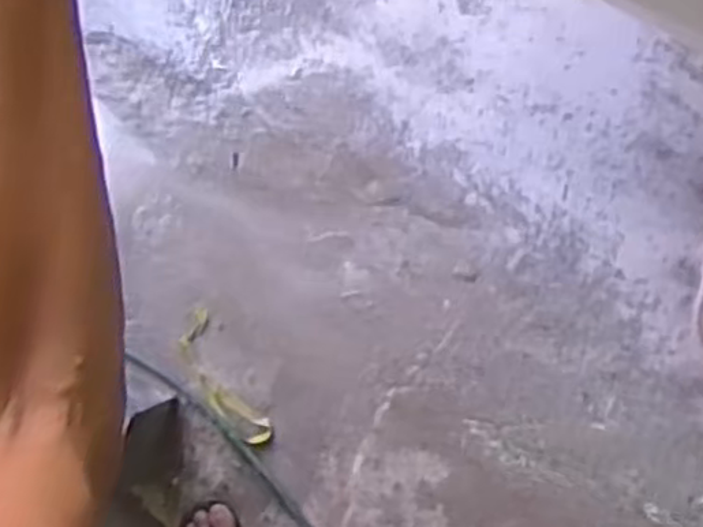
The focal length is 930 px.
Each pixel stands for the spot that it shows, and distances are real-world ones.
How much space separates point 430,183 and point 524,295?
0.679 feet

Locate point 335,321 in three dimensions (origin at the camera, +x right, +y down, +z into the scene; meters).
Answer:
(-0.023, 0.083, 1.326)

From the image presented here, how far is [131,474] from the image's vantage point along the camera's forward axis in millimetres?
1229

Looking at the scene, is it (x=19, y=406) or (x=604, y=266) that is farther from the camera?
(x=604, y=266)

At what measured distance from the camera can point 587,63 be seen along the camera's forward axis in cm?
136.1

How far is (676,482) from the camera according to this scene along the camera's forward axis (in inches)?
51.49

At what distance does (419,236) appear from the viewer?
133.5 centimetres

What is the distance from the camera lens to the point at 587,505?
129.8 centimetres

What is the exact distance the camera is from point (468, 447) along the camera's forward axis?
1.307m

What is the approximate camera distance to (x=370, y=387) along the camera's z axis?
1.313m

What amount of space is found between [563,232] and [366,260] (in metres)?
0.283

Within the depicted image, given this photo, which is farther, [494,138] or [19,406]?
[494,138]

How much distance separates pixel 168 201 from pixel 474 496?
1.959 ft

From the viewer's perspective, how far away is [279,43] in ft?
4.451

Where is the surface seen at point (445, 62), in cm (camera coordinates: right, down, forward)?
(13.6, -29.2, 135.8)

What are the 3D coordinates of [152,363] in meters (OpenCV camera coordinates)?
(-0.275, 0.139, 1.277)

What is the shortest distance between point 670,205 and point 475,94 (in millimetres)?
319

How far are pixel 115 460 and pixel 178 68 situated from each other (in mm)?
1047

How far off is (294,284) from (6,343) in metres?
1.000

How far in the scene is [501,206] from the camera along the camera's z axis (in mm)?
1339

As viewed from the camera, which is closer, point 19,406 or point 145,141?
point 19,406
